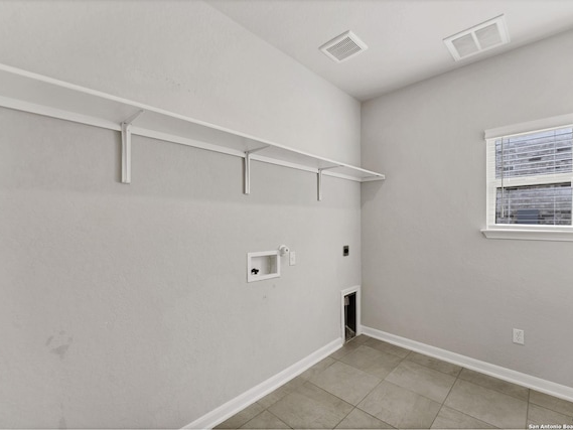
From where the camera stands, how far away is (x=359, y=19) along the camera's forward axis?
6.72 ft

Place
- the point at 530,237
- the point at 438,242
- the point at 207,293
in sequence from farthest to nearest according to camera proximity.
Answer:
the point at 438,242
the point at 530,237
the point at 207,293

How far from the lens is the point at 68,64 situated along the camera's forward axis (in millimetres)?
1389

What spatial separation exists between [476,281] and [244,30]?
118 inches

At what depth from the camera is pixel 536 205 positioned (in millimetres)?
2292

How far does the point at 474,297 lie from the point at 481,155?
1351 millimetres

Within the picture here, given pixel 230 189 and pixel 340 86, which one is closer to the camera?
pixel 230 189

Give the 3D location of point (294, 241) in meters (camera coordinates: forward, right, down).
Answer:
(2.52, 0.08, 0.24)

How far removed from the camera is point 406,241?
3023 mm

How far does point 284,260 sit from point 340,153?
1.45 m

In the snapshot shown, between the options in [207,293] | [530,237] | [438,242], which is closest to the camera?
[207,293]

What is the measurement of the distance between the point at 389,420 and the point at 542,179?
2282 millimetres

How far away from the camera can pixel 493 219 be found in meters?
2.50

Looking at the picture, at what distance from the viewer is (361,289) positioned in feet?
11.1

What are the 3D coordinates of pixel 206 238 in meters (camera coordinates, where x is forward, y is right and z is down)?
(1.90, -0.55, 0.16)

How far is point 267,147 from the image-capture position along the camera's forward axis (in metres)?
1.99

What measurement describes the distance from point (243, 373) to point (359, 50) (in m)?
2.85

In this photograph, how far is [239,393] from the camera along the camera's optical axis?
81.8 inches

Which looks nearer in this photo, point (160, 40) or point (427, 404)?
point (160, 40)

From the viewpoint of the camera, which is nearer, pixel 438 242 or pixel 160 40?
pixel 160 40

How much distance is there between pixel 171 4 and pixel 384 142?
8.00 ft

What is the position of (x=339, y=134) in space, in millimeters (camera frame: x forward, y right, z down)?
(3107, 615, -921)

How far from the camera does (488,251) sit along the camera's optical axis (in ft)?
8.14
